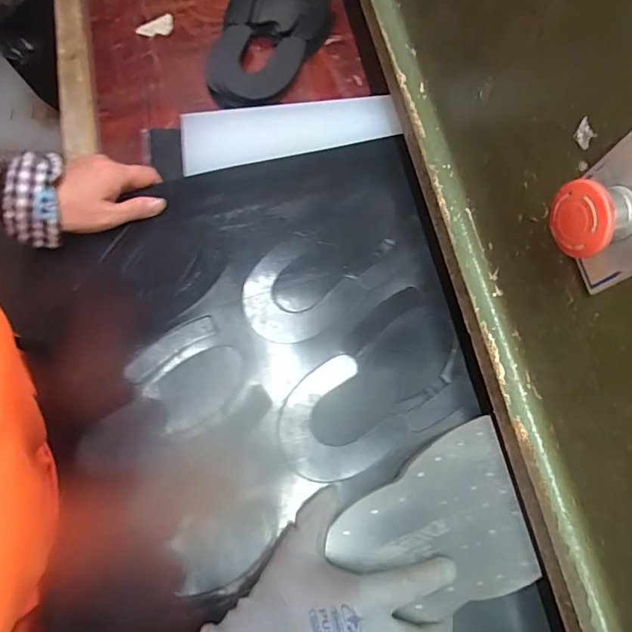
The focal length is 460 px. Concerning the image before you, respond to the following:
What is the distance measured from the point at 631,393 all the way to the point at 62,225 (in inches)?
17.66

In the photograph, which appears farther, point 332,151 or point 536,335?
point 332,151

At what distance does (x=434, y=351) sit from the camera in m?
0.425

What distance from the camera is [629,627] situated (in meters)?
0.307

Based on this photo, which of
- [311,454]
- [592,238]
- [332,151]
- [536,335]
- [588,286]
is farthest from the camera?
[332,151]

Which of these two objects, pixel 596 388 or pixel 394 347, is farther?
pixel 394 347

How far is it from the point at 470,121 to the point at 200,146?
271 mm

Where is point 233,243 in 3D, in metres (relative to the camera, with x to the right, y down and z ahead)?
(-0.081, -0.070, 0.443)

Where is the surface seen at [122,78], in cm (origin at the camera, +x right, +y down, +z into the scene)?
(-23.2, -28.4, 53.4)

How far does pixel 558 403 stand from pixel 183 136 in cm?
41.0

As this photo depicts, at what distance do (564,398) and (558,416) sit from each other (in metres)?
0.017

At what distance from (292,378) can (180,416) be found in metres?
0.102

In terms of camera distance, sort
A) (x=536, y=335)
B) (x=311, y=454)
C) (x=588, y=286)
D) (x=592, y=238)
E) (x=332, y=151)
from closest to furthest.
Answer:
(x=592, y=238), (x=588, y=286), (x=536, y=335), (x=311, y=454), (x=332, y=151)

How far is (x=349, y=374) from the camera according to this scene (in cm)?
41.1

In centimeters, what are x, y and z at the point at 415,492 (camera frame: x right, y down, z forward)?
(7.6, 13.6, 36.5)

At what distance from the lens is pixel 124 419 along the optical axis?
377mm

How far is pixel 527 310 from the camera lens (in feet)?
1.139

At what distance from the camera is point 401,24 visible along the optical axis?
453 mm

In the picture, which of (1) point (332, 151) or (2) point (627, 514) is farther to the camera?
(1) point (332, 151)

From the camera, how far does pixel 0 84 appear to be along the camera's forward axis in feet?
3.800

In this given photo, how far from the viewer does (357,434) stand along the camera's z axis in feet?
1.312

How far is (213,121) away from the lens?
481mm

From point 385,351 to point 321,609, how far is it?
20.6 cm
